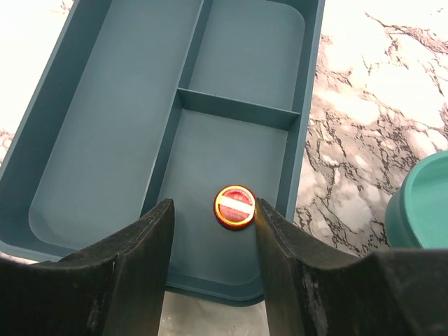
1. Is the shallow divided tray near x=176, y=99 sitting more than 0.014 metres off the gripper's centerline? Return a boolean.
True
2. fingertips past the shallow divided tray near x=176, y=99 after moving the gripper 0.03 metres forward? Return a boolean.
False
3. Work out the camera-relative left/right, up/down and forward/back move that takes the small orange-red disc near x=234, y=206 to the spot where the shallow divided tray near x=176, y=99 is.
Left: 0.036 metres, then up: 0.065 metres, then forward: 0.013 metres.
